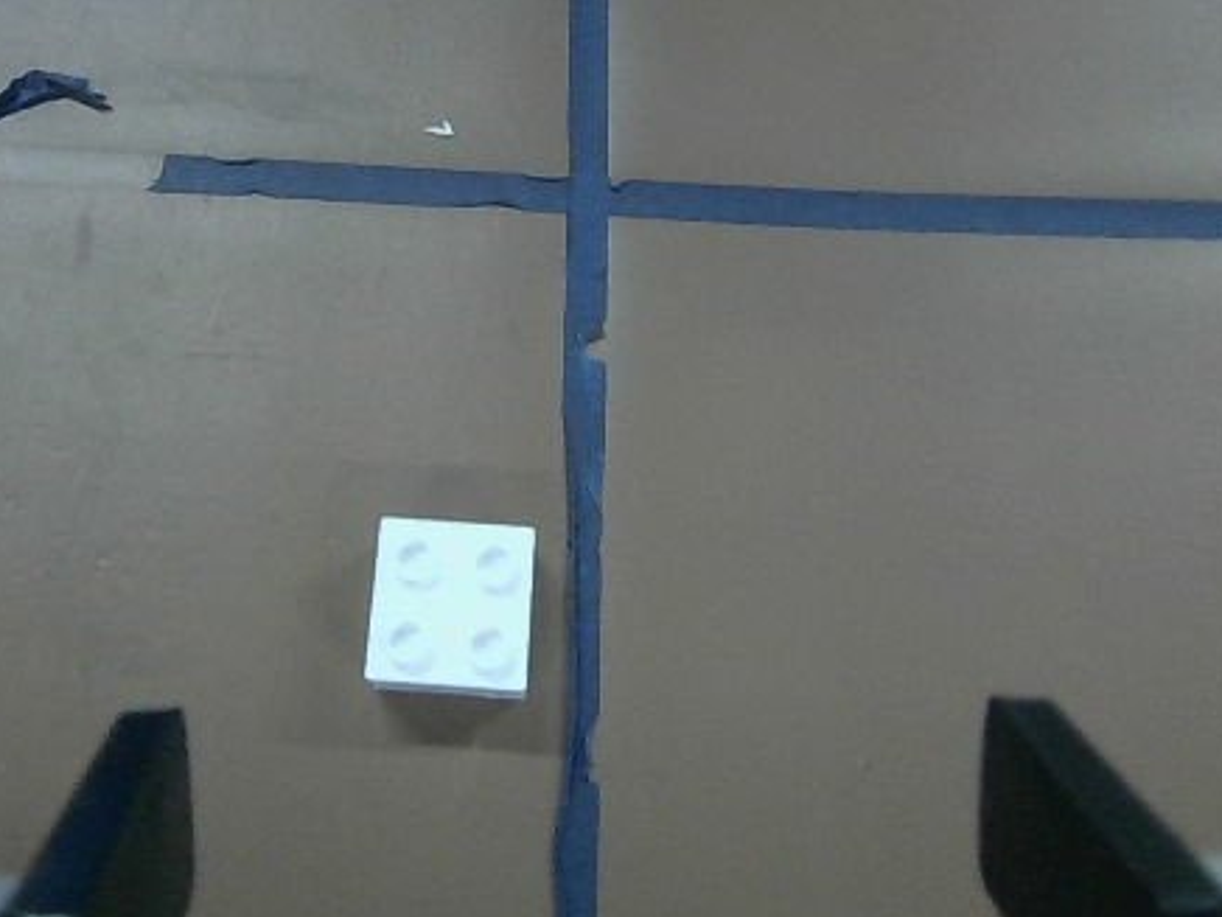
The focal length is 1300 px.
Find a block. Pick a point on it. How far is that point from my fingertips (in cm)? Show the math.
Where the fingertips would meet: at (578, 736), depth ≈ 16.0 cm
Block: at (455, 581), depth ≈ 25.6 cm
Ahead = object depth - fingertip depth = 25.6 - 16.0 = 9.6 cm
Right of the fingertips ≈ -1.7 cm
Down from the fingertips ≈ 0.4 cm
Straight-line distance = sqrt(ahead^2 + right^2 + down^2) = sqrt(9.6^2 + (-1.7)^2 + 0.4^2) = 9.8 cm
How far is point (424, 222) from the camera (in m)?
0.310
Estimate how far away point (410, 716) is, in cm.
26.7
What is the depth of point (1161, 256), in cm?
30.8
